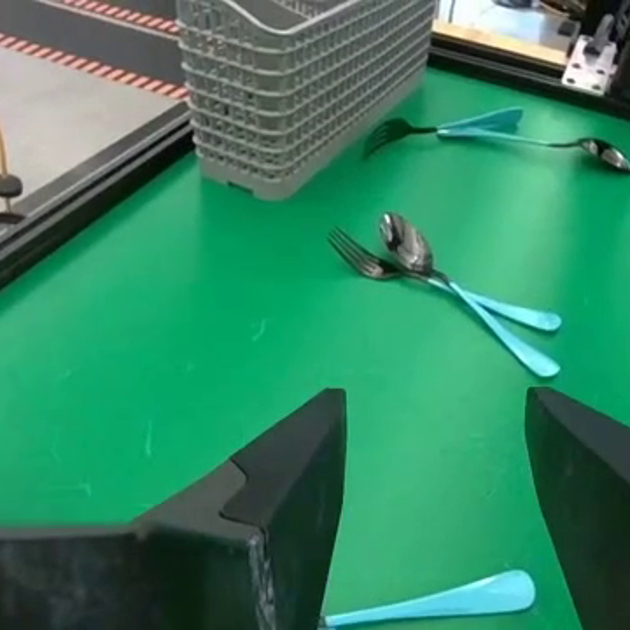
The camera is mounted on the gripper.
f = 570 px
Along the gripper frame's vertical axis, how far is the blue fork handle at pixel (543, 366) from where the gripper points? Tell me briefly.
It's 0.096 m down in the gripper's frame.
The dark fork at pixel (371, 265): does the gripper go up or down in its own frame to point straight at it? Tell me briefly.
Shift down.
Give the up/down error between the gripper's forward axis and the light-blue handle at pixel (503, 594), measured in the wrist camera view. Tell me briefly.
0.151 m down relative to the gripper axis.
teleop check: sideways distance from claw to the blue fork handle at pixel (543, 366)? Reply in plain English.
Roughly 0.087 m to the right for the blue fork handle at pixel (543, 366).
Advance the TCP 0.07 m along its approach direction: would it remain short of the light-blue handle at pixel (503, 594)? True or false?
true
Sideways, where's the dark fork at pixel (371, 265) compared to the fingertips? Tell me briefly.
About 0.024 m to the left, I think.
